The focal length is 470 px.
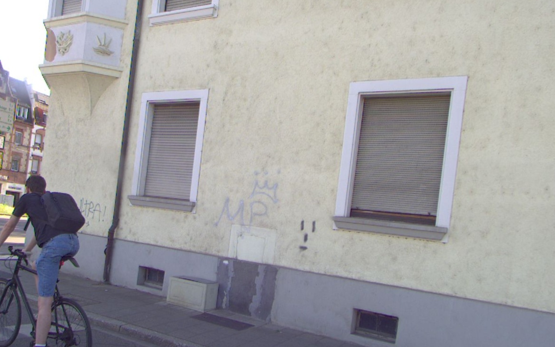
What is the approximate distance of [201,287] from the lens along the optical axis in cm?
716

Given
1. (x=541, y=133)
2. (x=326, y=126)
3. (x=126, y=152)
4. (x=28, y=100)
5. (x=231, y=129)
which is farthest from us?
(x=28, y=100)

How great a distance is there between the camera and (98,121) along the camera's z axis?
9278mm

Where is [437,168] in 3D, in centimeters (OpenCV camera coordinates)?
(214, -5, 666)

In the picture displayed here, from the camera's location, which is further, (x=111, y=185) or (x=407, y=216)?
(x=111, y=185)

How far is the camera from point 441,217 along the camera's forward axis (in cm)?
638

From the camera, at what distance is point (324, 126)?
23.8ft

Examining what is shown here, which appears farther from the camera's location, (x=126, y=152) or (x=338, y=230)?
(x=126, y=152)

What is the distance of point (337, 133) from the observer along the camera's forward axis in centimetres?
715

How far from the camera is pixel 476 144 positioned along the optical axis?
6360mm

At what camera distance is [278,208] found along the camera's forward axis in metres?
7.38

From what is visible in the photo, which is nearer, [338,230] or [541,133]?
[541,133]

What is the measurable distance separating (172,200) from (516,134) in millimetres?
5328

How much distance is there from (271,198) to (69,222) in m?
3.87

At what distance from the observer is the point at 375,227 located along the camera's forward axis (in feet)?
21.7

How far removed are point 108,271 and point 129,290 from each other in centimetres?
66

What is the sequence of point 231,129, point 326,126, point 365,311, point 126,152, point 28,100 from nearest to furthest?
1. point 365,311
2. point 326,126
3. point 231,129
4. point 126,152
5. point 28,100

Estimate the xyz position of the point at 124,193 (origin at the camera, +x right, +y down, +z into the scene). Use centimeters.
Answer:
(-294, 35, 876)

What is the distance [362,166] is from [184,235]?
320cm

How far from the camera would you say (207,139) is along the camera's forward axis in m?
8.12

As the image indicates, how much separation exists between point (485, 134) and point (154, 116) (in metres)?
5.60

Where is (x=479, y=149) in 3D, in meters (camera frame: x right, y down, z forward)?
(2.53, -0.27, 6.34)

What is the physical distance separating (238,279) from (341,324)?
5.87ft
